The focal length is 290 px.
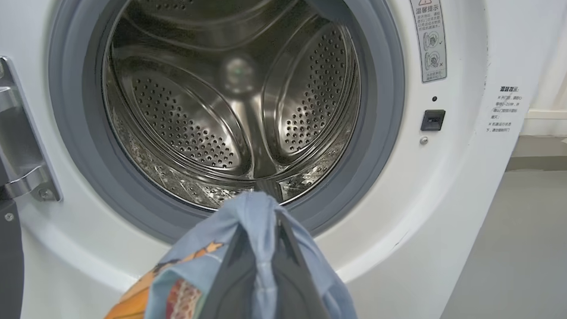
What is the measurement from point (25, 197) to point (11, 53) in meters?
0.14

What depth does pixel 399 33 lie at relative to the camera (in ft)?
0.90

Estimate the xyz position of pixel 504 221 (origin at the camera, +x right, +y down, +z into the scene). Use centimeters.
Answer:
(69.9, 19.6, 93.3)

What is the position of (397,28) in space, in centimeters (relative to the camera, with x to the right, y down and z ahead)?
(10.3, -11.9, 27.1)

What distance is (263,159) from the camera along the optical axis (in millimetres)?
670

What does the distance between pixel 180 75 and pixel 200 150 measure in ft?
0.55

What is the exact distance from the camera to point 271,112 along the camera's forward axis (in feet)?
2.05

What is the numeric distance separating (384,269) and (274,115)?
1.239 feet

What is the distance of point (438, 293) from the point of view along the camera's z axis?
0.42 m

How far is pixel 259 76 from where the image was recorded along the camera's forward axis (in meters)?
0.59

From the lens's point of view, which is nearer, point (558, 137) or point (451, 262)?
point (451, 262)

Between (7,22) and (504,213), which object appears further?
(504,213)

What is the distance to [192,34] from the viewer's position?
530 mm

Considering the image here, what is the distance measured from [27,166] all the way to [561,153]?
1.82m

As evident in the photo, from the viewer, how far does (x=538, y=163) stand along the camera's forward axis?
4.231 feet

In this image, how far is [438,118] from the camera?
0.31 m

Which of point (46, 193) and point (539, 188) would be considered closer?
point (46, 193)
